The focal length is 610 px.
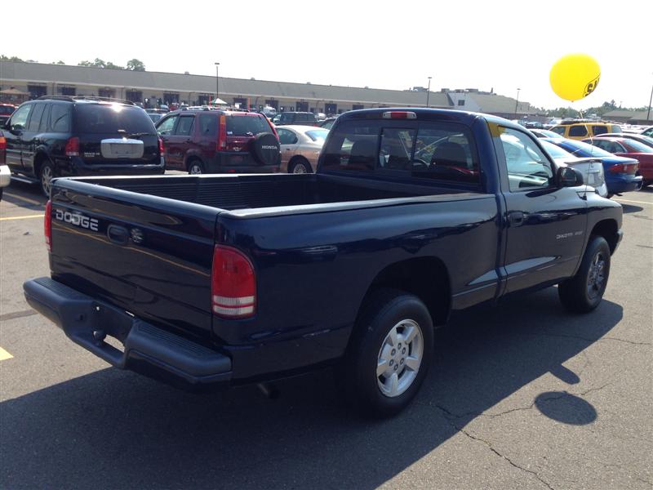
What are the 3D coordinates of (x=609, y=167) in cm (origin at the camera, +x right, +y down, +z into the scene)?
(609, -166, 1323)

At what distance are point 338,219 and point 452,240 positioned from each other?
3.37 ft

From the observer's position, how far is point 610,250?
6.24 m

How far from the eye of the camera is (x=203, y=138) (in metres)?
13.5

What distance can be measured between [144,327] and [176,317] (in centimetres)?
18

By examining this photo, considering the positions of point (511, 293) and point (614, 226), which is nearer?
point (511, 293)

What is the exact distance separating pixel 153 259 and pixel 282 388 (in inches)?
58.3

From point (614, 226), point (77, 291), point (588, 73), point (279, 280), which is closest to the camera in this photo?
point (279, 280)

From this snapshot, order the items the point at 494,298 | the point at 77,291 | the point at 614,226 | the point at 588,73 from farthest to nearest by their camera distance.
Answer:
the point at 588,73, the point at 614,226, the point at 494,298, the point at 77,291

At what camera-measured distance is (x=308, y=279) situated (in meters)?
3.10

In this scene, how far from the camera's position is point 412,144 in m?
4.91

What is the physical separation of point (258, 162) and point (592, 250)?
29.9ft

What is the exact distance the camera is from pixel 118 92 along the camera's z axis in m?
58.8

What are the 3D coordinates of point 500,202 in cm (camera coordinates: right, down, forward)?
(126, -31, 445)

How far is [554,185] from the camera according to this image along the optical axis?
5.15 meters

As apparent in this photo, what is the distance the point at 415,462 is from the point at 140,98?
206 feet

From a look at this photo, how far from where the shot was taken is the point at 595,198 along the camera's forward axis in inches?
225

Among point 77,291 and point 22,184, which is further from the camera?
point 22,184

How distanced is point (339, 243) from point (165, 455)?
1.48m

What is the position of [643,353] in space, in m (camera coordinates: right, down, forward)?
(2.62, 0.89, 5.07)

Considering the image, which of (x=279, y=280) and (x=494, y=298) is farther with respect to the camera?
(x=494, y=298)

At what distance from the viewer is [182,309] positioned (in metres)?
3.12

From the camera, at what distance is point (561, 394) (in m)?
4.24
